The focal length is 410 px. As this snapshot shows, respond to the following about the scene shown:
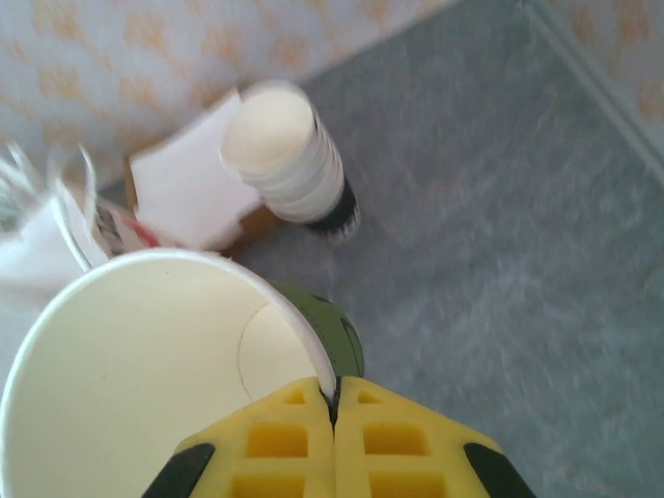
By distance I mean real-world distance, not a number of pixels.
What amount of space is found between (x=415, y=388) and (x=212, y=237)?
0.980ft

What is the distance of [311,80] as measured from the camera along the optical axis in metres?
0.60

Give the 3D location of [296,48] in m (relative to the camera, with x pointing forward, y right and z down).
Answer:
(0.593, -0.059, -0.290)

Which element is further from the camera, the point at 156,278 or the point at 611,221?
the point at 611,221

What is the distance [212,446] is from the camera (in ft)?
0.20

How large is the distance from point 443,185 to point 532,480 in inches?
12.15

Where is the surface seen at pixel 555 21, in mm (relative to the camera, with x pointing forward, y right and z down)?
(531, 290, -297)

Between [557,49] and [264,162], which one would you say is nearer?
[264,162]

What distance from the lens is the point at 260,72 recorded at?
2.007ft

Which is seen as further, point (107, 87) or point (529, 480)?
point (107, 87)

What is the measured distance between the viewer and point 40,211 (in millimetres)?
293

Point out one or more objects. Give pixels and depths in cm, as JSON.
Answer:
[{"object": "cup", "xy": [156, 363], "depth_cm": 13.4}]

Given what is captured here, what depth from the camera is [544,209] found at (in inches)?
16.93

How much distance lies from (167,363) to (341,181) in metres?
0.29

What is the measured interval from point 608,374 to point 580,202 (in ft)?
0.56

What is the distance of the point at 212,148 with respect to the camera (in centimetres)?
56.9

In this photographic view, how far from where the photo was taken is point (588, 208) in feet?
1.36

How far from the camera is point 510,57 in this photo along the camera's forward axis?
0.51 metres
